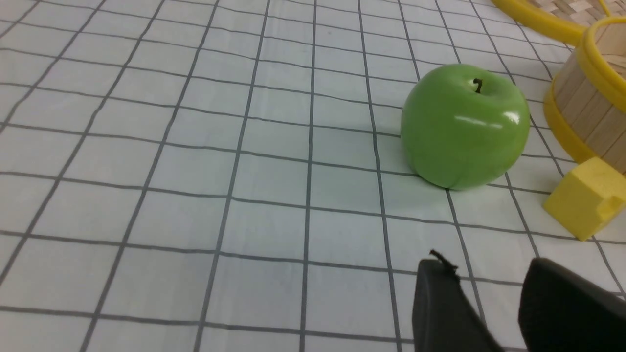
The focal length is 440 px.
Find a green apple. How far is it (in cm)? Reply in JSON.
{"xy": [466, 115], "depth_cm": 26.0}
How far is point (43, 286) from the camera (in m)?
0.205
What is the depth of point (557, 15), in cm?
51.3
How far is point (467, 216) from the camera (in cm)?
28.8
